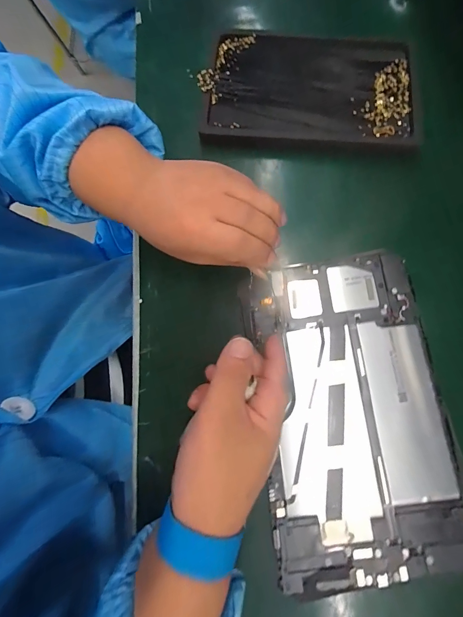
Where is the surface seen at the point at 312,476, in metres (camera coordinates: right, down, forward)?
(0.068, 0.127, 0.266)

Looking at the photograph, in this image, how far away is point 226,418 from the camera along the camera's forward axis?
0.664ft

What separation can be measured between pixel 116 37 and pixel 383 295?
0.80 meters

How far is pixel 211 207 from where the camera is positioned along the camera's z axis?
191 millimetres

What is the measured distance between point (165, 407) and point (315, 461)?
0.475ft

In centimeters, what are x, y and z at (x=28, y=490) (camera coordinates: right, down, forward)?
(-12.3, 10.7, 23.7)

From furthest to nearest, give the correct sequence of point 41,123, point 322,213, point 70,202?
point 322,213 → point 70,202 → point 41,123

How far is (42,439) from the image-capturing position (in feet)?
0.82

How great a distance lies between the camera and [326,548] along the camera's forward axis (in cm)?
26.0

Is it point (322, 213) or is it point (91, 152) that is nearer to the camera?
point (91, 152)

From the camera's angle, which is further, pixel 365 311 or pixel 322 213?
pixel 322 213

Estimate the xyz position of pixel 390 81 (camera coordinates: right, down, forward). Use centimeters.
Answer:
(18.5, -26.5, 29.7)

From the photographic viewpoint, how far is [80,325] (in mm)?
313

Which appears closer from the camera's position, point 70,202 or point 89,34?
point 70,202

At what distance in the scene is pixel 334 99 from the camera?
308 millimetres

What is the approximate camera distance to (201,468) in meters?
0.20

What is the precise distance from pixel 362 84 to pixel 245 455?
38.2cm

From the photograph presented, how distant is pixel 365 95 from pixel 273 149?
0.12m

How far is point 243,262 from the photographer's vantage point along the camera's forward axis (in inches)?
7.99

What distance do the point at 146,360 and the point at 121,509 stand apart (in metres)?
0.12

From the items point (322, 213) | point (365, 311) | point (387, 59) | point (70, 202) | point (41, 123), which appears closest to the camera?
point (41, 123)

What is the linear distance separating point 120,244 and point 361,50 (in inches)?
17.21

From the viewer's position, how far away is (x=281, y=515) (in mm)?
267
